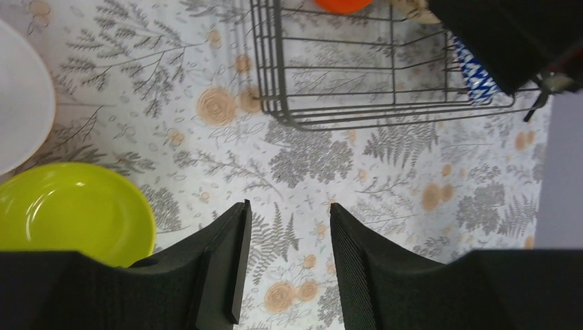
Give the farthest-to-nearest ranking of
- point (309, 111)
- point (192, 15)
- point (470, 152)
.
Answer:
point (470, 152), point (309, 111), point (192, 15)

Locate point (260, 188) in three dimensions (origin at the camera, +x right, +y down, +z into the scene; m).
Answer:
(-0.037, 0.023, 0.339)

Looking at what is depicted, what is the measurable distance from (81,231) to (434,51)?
0.506 metres

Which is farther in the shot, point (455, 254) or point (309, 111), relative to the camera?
point (455, 254)

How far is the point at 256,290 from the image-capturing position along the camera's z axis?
1.142 ft

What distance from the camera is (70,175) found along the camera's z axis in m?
0.232

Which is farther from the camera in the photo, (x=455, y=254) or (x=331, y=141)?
(x=455, y=254)

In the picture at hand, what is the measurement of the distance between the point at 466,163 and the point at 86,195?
1.812ft

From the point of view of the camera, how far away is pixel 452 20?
17.4 centimetres

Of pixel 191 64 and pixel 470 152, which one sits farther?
pixel 470 152

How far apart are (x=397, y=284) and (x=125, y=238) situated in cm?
27.5

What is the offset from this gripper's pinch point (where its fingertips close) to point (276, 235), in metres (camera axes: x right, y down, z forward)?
(-0.017, 0.062, 0.205)

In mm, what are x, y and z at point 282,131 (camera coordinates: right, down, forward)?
(-13, -43, 345)

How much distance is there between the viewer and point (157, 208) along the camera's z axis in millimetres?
289

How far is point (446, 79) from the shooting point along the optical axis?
464 mm

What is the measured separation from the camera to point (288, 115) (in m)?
0.220

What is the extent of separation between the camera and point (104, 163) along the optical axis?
0.265 meters

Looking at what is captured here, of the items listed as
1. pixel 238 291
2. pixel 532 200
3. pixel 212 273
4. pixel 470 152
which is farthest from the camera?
pixel 532 200

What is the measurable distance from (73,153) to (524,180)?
2.540 feet

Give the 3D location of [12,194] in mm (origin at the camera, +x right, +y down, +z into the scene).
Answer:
(-199, 18, 207)

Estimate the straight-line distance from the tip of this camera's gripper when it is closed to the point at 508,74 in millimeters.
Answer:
138

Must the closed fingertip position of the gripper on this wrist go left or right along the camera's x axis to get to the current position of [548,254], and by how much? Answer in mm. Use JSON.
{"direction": "right", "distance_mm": 32}

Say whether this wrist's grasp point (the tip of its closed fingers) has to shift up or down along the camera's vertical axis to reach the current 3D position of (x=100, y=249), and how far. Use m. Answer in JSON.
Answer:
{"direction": "down", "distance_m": 0.054}

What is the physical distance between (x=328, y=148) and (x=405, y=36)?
0.205m

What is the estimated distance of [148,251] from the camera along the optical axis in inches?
9.57

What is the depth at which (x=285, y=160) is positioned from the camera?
13.81 inches

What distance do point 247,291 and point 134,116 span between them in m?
0.225
